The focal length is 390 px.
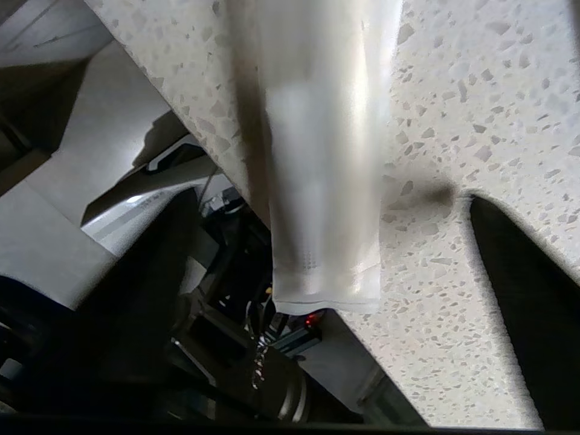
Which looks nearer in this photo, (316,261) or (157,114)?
(316,261)

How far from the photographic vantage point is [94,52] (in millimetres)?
956

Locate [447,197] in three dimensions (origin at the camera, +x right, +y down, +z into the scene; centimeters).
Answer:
(5.2, -0.7, 12.7)

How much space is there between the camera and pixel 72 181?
1175 mm

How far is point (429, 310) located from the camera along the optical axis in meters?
0.157

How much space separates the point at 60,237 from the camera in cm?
129.4

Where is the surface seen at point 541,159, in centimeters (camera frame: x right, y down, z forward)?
(7.8, -1.8, 11.7)

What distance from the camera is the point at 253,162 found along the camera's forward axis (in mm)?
125

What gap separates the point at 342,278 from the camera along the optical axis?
138mm

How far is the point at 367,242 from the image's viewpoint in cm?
13.5

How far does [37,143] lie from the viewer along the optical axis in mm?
1113

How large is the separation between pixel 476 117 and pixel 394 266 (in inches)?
2.37

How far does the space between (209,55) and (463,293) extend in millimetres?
124

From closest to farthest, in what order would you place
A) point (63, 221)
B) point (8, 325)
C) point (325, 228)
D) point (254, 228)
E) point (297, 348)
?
point (325, 228) → point (8, 325) → point (254, 228) → point (63, 221) → point (297, 348)

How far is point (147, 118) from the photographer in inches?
41.69

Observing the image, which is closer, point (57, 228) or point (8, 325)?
point (8, 325)

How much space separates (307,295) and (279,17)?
9.1 centimetres

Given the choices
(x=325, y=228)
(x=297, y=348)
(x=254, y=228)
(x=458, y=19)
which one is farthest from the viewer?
(x=297, y=348)

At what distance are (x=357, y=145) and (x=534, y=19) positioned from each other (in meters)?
0.055

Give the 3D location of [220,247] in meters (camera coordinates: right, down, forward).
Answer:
(-0.167, 0.072, 0.960)

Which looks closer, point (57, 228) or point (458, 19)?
point (458, 19)

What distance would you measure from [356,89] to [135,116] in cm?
106.9

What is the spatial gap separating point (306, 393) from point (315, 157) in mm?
387
